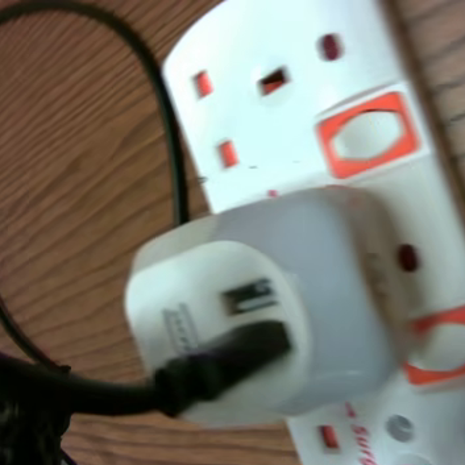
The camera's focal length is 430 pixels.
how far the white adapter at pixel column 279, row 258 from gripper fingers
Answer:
Roughly 3.3 centimeters.
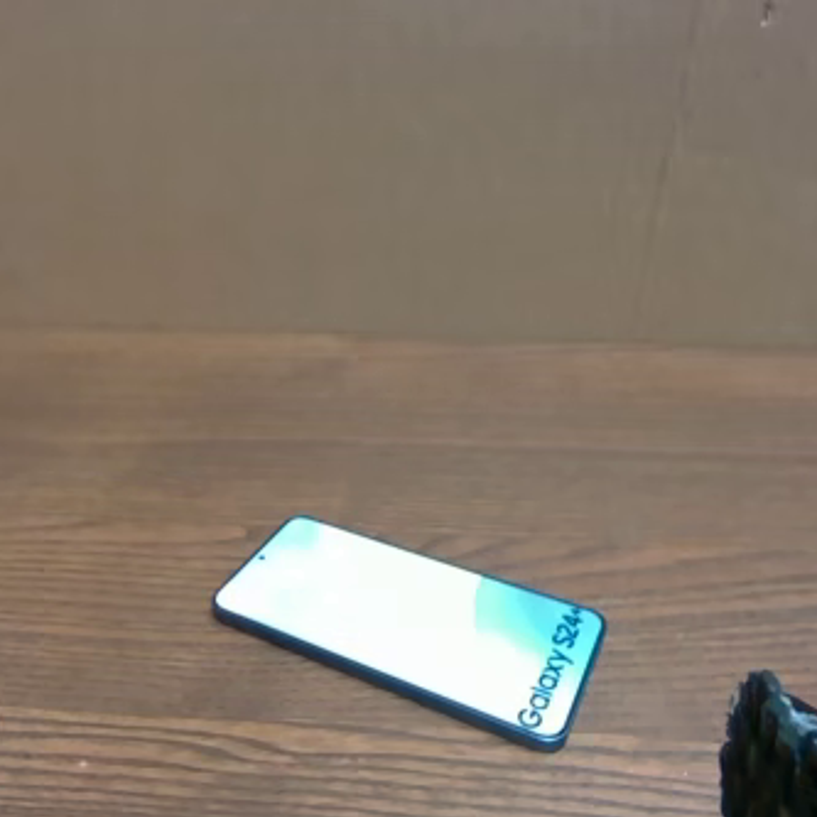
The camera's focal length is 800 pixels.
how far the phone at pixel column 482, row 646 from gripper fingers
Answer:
Roughly 24.2 centimeters.
